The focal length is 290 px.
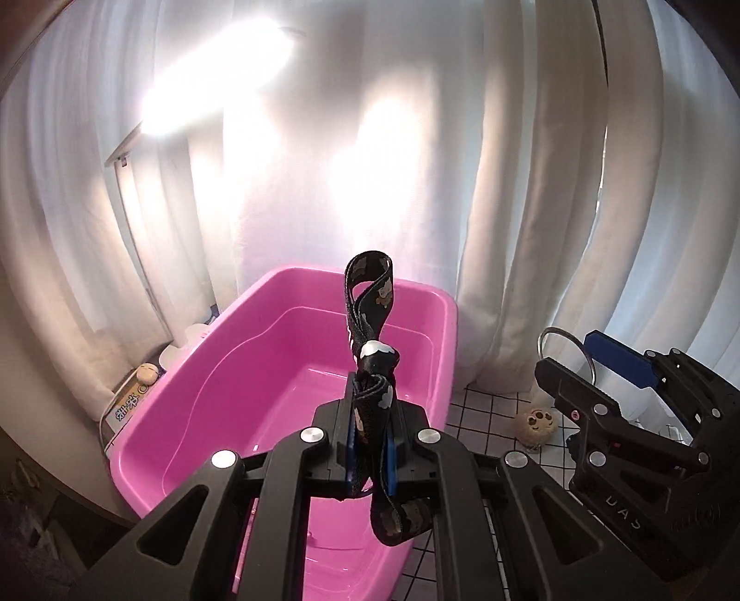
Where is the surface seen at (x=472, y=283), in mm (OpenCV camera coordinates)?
(123, -32, 328)

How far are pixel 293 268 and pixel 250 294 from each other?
7.6cm

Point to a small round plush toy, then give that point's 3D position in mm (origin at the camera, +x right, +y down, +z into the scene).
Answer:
(536,423), at (246, 168, 346)

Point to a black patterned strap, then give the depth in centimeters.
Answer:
(370, 324), 12.6 centimeters

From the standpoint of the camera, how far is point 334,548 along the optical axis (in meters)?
0.252

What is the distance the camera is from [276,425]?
0.388 metres

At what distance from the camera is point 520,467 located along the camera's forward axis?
61mm

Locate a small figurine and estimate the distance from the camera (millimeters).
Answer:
(148,373), 425 millimeters

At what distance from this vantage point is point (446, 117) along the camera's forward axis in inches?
8.74

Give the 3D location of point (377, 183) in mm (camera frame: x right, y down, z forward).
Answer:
(8, -145, 305)

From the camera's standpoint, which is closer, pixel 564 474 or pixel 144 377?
pixel 564 474

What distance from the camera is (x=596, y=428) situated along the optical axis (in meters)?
0.077

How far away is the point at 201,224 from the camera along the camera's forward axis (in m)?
0.431

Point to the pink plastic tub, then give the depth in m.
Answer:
(194, 383), 0.258 m

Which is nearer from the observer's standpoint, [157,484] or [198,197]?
[157,484]

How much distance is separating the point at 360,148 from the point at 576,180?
0.256 meters

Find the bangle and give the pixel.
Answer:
(562, 338)

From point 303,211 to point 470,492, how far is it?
1.302 ft

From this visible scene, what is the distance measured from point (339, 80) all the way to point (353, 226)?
208mm

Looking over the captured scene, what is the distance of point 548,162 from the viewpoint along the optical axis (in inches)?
8.69

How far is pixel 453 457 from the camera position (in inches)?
2.68

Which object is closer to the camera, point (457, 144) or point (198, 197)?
point (457, 144)
